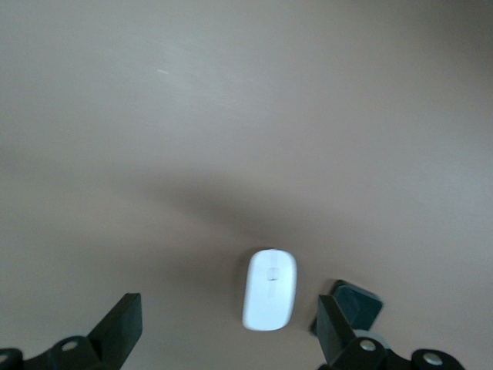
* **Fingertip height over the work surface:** 20.8 cm.
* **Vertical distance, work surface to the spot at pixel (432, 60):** 0.0 cm.
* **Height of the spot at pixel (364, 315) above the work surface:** 1.5 cm.
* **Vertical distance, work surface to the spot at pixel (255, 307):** 1.5 cm.
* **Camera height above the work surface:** 35.8 cm.
